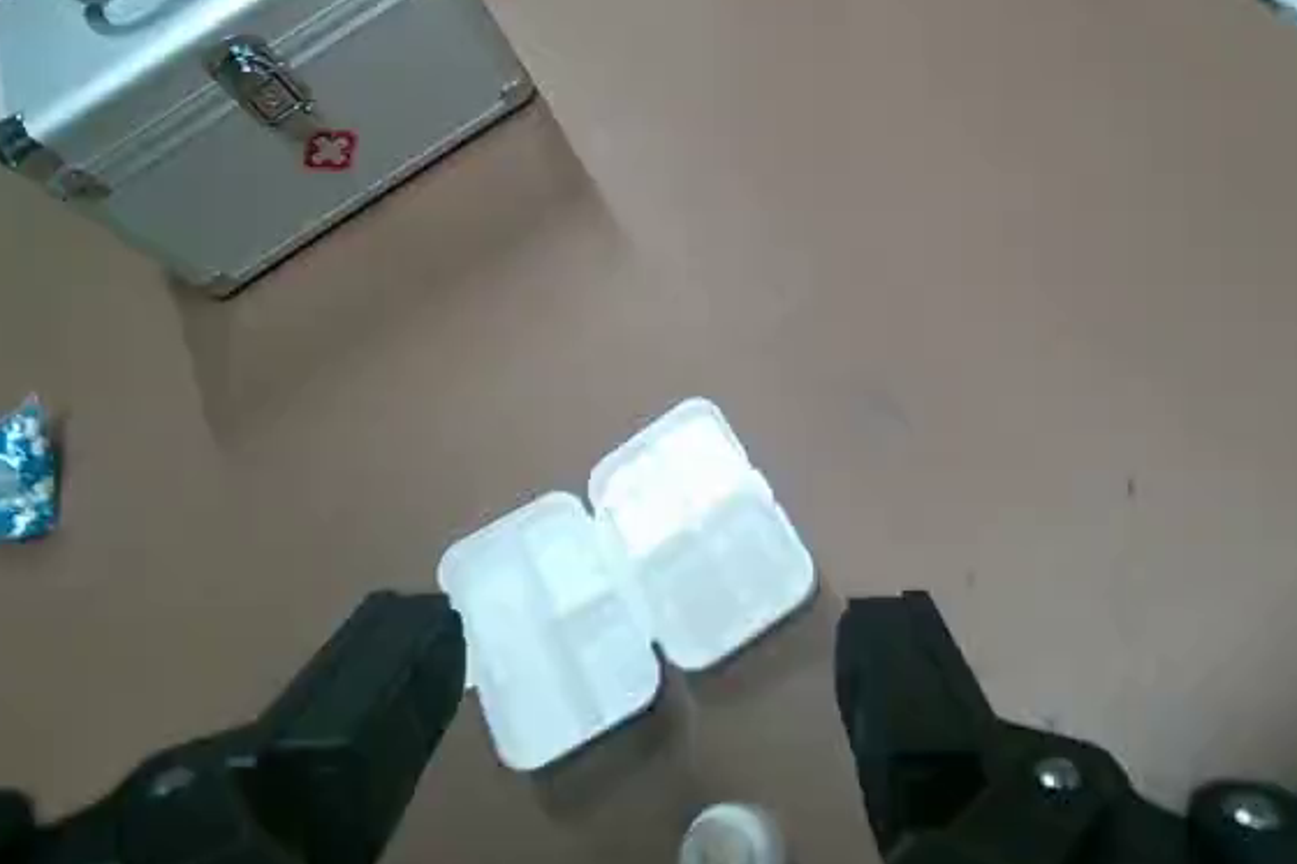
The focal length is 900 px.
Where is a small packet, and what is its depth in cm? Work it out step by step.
Pixel: (5, 473)
Opposite edges: (11, 413), (11, 540)
Apparent size = 540 − 413 = 127 px
Real size ≈ 7.4 cm
Distance = focal length × real size ÷ apparent size = 900 × 7.4 ÷ 127 = 52.4 cm
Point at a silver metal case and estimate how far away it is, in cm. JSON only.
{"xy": [237, 42], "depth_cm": 45.5}
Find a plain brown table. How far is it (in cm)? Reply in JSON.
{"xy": [1052, 207], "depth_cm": 44.9}
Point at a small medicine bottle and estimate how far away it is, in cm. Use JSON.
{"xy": [726, 841], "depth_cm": 31.3}
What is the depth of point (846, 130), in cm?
50.4
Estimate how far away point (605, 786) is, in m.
0.38
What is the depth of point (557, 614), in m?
0.40
